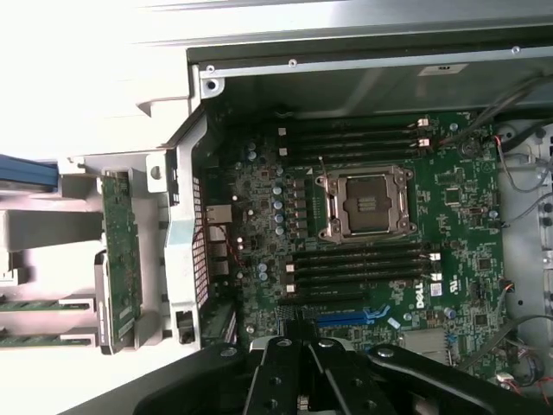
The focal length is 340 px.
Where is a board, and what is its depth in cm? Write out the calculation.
Pixel: (452, 186)
Endpoints: (238, 251), (501, 235)
Apparent size = √((501 − 238)² + (251 − 235)²) = 263 px
Physical size ≈ 27.6 cm
Depth = focal length × physical size ÷ apparent size = 340 × 27.6 ÷ 263 = 35.7 cm
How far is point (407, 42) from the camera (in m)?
0.213
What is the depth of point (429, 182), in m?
0.356
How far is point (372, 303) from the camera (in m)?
0.355
